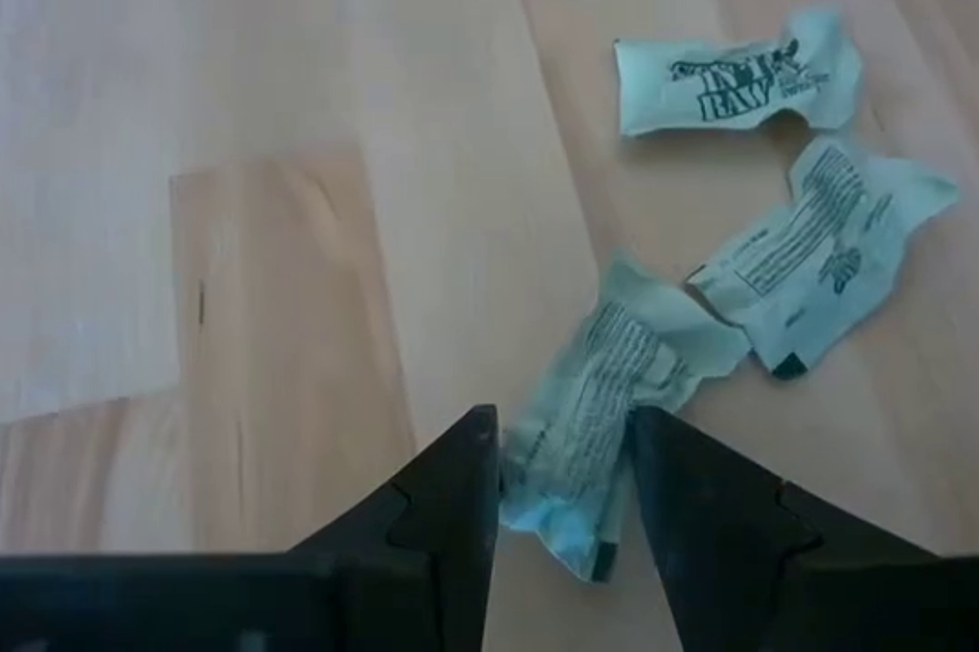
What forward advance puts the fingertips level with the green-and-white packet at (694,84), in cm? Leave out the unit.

4.4

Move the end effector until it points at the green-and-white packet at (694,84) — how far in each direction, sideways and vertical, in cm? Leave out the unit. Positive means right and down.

2.9, -6.2

